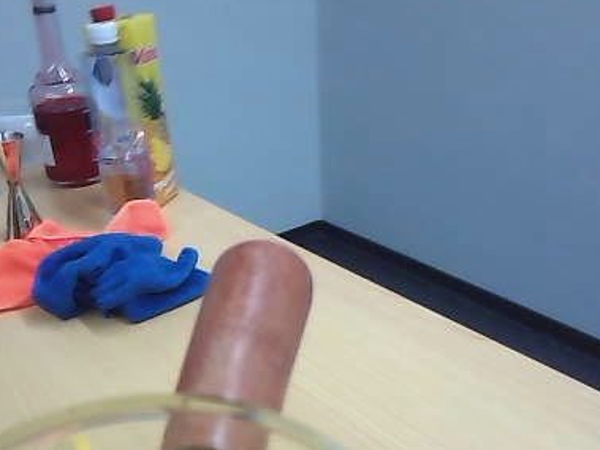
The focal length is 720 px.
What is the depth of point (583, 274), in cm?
186.5
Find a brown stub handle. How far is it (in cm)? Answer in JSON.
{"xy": [254, 309], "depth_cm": 10.8}
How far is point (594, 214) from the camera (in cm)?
176.7
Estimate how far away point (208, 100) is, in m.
2.24
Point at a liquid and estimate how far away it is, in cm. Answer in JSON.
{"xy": [60, 118], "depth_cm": 101.0}
